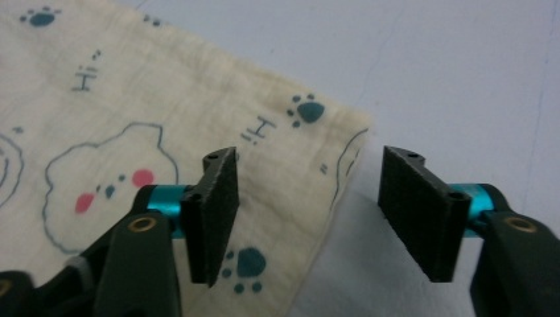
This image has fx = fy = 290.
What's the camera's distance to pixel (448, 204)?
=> 2.5 in
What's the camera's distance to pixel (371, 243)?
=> 3.9 in
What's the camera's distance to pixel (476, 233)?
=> 2.8 in
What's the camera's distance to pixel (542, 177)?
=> 4.2 in
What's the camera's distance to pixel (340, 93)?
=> 5.0 in
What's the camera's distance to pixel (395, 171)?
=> 3.3 in
